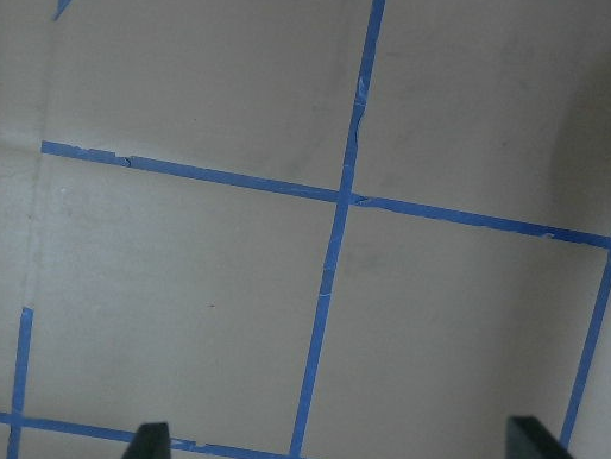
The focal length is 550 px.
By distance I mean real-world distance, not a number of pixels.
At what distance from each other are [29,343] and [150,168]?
0.185 meters

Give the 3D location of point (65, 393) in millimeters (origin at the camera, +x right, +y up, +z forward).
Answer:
(-209, -143, 478)

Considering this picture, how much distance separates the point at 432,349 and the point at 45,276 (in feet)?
1.106

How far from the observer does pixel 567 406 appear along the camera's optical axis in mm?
498

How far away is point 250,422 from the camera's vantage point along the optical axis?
1.602ft

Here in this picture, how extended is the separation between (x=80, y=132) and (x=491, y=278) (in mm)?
365

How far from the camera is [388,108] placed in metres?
0.454

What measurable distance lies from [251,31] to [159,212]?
0.538 ft

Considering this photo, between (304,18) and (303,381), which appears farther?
(303,381)

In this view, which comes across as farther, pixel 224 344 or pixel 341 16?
pixel 224 344

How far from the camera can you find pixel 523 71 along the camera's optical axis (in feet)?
1.489

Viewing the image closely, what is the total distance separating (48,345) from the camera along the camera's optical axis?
0.471 m

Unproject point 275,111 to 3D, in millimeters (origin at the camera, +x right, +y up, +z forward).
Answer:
(-25, 96, 450)

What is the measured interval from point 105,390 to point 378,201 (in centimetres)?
28.8

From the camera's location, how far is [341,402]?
48.9 centimetres

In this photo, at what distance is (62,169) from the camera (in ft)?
1.477

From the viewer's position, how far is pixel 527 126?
0.461 metres

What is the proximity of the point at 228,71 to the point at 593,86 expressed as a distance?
29.8 cm

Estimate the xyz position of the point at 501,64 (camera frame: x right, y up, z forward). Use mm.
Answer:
(158, 134, 452)

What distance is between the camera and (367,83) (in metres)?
0.450

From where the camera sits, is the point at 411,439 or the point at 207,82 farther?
the point at 411,439
